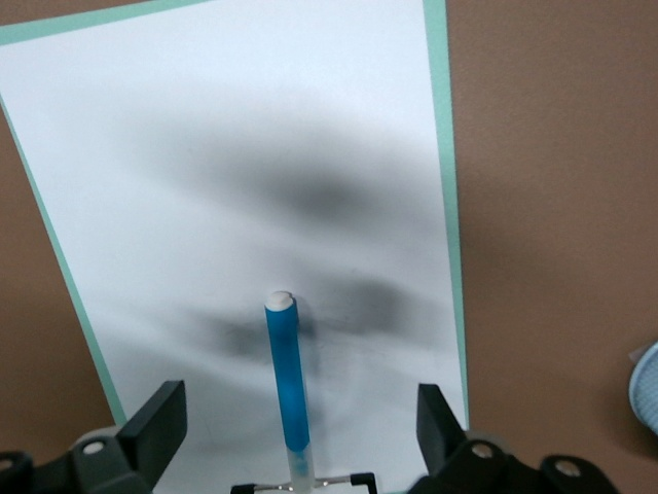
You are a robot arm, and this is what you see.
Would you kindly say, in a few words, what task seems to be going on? Possibly drawing or wiping a whiteboard
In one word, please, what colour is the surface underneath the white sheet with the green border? Brown
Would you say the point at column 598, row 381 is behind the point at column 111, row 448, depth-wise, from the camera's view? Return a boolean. True
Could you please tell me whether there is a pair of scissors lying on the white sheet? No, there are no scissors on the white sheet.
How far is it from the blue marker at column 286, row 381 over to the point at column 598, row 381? Roughly 7.4 inches.
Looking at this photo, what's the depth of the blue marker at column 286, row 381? Close to 8.8 inches.
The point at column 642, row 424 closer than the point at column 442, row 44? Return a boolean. False
